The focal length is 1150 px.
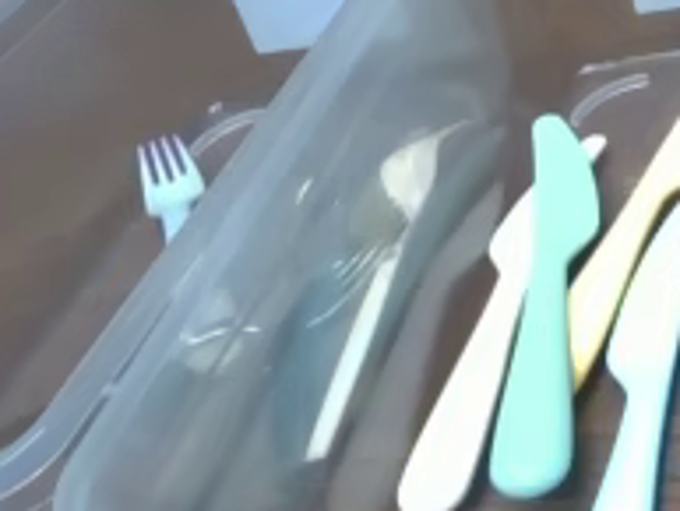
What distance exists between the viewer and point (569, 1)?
1.485 ft

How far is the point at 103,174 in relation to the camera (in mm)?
528

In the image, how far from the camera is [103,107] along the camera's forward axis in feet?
1.732

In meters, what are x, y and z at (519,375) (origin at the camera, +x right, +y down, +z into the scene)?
(0.053, 0.035, 0.332)

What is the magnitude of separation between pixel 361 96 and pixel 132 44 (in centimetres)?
22.0

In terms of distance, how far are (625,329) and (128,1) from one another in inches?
11.64

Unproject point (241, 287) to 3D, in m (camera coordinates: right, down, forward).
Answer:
(-0.022, 0.008, 0.295)

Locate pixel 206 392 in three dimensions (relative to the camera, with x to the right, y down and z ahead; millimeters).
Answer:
(-29, 32, 284)

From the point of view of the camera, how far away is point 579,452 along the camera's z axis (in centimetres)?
31.1

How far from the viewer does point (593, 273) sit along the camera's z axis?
1.170 ft

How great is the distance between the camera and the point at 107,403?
257mm

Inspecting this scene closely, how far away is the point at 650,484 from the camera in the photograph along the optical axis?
287 mm

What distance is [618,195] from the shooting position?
15.40 inches

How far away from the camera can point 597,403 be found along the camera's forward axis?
1.058ft
